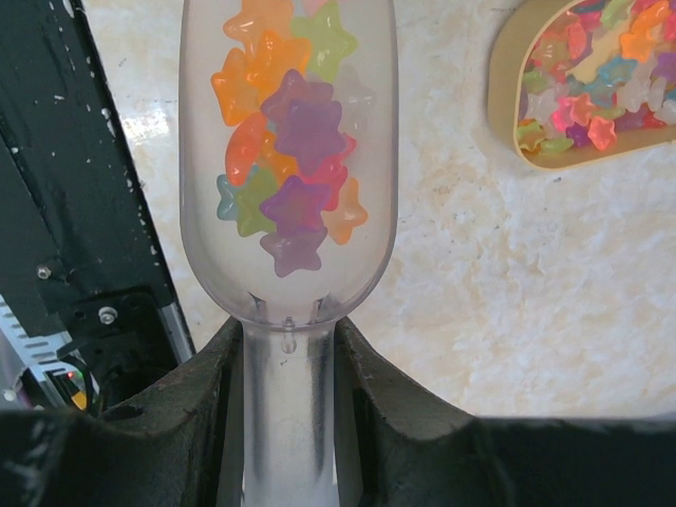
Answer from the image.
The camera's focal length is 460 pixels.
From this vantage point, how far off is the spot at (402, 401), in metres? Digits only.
0.079
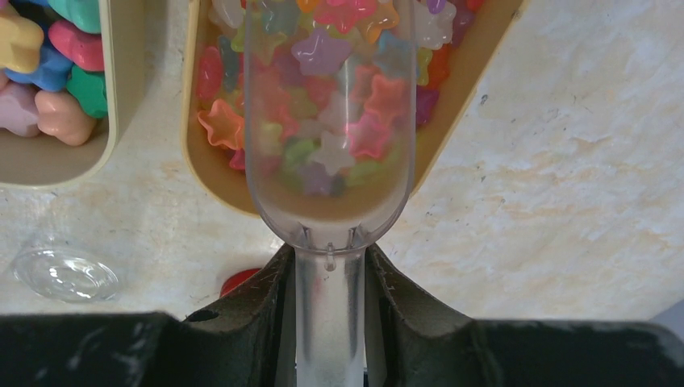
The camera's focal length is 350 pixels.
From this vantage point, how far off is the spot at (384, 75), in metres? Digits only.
0.111
